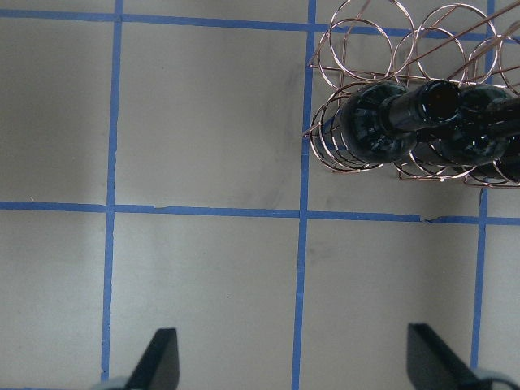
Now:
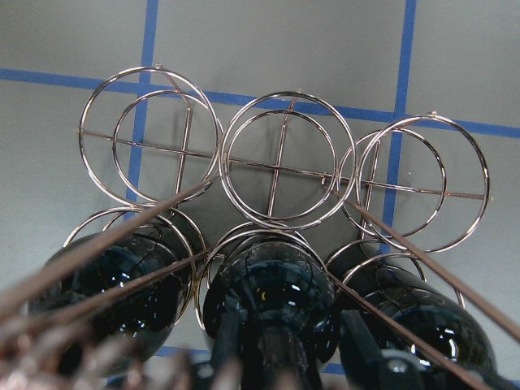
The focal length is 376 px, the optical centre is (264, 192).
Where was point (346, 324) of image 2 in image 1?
on the gripper
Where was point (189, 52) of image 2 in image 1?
out of view
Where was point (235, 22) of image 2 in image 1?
out of view
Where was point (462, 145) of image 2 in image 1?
out of view
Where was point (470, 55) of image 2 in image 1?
out of view
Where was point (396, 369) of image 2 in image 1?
on the gripper
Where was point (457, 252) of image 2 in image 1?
out of view
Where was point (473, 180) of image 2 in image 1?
out of view
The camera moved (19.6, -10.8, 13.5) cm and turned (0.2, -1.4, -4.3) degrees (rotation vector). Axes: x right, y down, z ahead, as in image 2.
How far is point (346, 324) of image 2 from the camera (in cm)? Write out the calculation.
Match in image 1: it moves with the camera, so can't triangulate
Estimated depth ≈ 14.1 cm
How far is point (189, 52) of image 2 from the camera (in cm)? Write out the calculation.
Match in image 1: out of view, so can't triangulate
Estimated depth ≈ 34.1 cm
